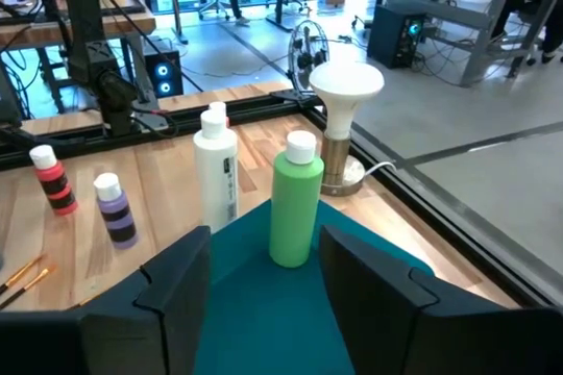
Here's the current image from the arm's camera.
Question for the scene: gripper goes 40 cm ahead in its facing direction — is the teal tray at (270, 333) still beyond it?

no

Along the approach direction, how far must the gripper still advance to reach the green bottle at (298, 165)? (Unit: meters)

0.216 m

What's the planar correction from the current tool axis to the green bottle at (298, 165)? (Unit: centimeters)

right by 4.5 cm and down by 4.2 cm

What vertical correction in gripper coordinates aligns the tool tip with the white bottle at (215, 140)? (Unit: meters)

down by 0.030 m

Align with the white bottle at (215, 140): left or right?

left

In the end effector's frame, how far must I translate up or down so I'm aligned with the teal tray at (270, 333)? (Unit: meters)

down by 0.206 m

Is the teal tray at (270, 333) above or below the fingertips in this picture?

below

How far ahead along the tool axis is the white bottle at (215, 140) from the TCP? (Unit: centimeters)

26.8 cm

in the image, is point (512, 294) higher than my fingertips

no

